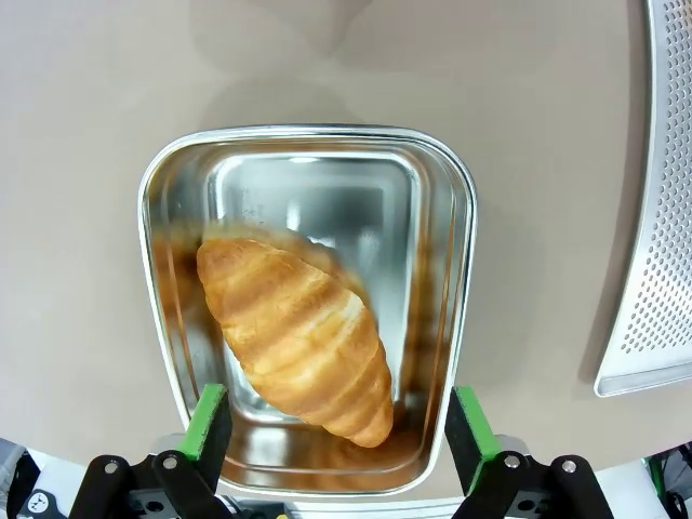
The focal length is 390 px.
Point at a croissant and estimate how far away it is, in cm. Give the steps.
Position in the image: (297, 336)
Edges: (242, 371), (363, 302)
Size in the image = sqrt((363 - 242)^2 + (371 - 302)^2) = 139 px
Real size ≈ 6.8 cm
Depth = focal length * real size / size in the image = 390 * 6.8 / 139 = 19.1 cm
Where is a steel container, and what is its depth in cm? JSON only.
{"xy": [465, 216], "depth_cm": 13.5}
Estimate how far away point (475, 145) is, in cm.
17.9
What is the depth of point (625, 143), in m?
0.174
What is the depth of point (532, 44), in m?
0.158
